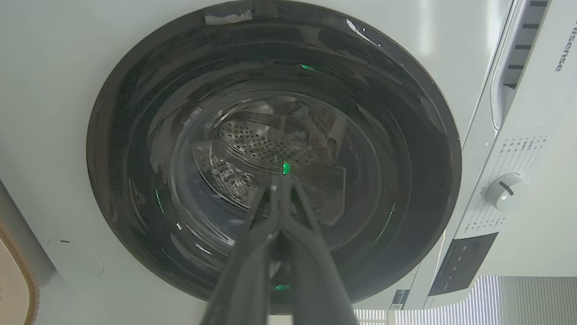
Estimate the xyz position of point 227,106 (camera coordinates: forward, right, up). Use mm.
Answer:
(423, -85, 79)

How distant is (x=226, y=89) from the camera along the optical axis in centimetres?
39.4

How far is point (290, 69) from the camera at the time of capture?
363 millimetres

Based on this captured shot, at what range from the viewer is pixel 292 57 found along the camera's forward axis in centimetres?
34.9

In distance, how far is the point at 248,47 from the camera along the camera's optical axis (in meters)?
0.34

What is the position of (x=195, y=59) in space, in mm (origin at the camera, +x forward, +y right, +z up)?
(357, -110, 122)

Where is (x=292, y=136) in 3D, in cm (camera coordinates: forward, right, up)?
(47.2, 0.7, 4.1)

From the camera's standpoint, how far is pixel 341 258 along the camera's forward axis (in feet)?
1.66

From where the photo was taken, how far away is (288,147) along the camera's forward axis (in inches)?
18.99

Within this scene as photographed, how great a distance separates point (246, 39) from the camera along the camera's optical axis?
33.4 cm

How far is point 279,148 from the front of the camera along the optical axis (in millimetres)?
486

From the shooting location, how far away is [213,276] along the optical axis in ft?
1.63

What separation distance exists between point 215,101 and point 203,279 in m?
0.29
